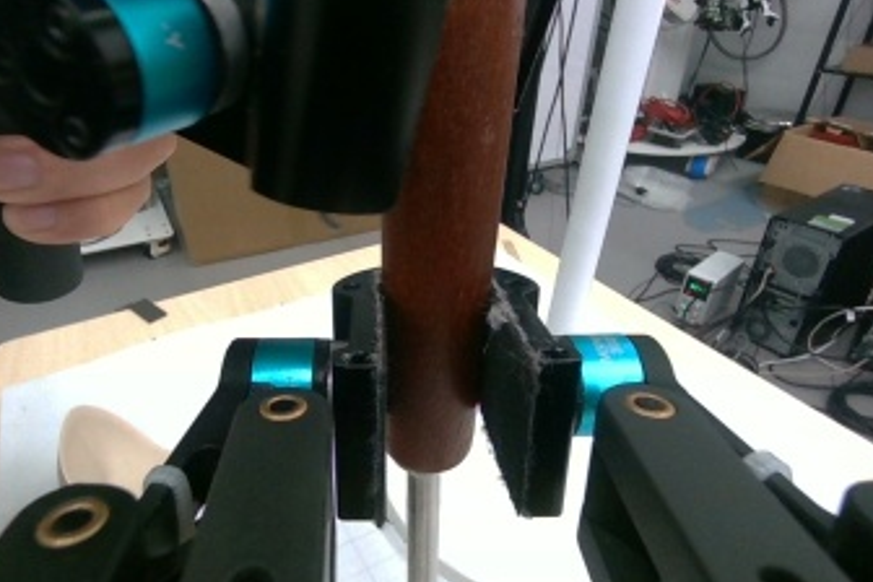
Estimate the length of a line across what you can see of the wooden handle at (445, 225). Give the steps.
True size ≈ 1.7 cm
Edges: (384, 218), (495, 231)
Size in pixels = √((495 − 384)² + (231 − 218)²) = 112 px
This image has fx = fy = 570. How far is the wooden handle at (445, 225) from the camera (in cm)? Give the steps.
Distance from the camera = focal length × true size ÷ size in pixels = 570 × 1.7 ÷ 112 = 8.7 cm
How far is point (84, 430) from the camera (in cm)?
35.4
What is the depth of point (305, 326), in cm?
52.8
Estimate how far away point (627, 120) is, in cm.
25.3
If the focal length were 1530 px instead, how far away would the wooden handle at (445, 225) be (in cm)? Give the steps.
Distance from the camera = focal length × true size ÷ size in pixels = 1530 × 1.7 ÷ 112 = 23.2 cm
